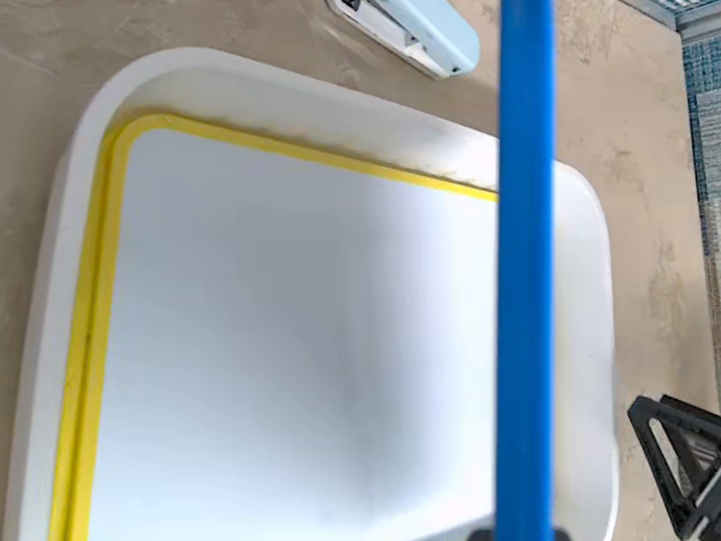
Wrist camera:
(1) quick check: the point at x=516, y=95 or the point at x=408, y=472 closer to cam?
Solution: point at x=516, y=95
(2) The point at x=606, y=206 is less than 50 inches from camera, true? Answer yes or no.
Solution: Yes
(3) For this image, is the camera closer to the point at x=292, y=283 or not, when compared with the point at x=615, y=195? Answer yes or no.
Solution: Yes
